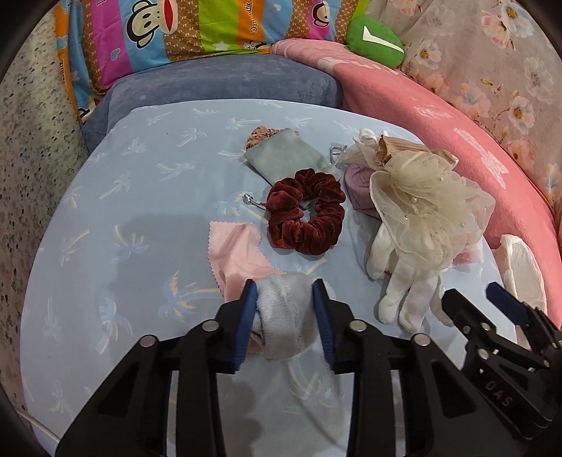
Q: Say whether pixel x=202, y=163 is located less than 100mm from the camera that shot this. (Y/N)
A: N
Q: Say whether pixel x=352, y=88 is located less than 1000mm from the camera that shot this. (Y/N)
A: Y
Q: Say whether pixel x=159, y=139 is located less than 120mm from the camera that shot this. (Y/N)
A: N
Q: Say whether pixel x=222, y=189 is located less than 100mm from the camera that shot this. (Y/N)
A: N
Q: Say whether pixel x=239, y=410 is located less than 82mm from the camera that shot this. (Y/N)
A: N
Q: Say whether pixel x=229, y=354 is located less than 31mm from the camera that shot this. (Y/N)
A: N
